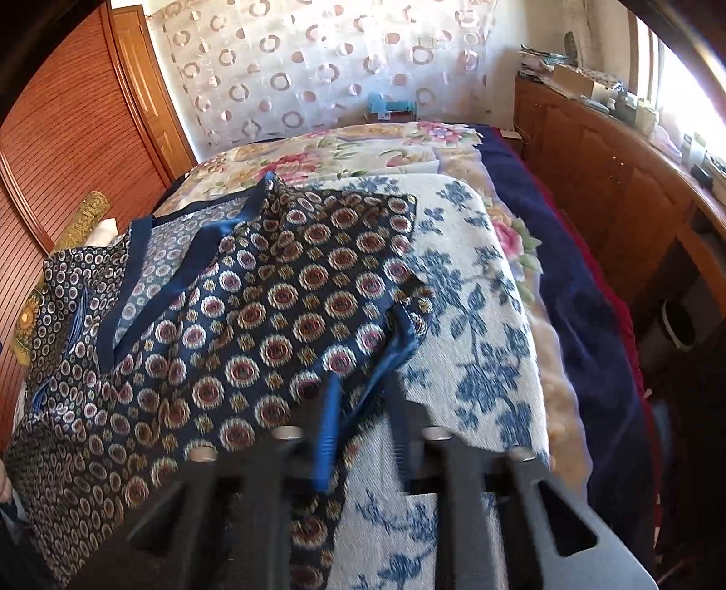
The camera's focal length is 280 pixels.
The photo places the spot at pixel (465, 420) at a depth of 0.132 m.
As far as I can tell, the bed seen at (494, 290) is 0.177 m from the camera.
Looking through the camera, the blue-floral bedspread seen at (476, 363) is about 0.150 m away.
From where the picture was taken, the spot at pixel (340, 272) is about 0.172 m away.
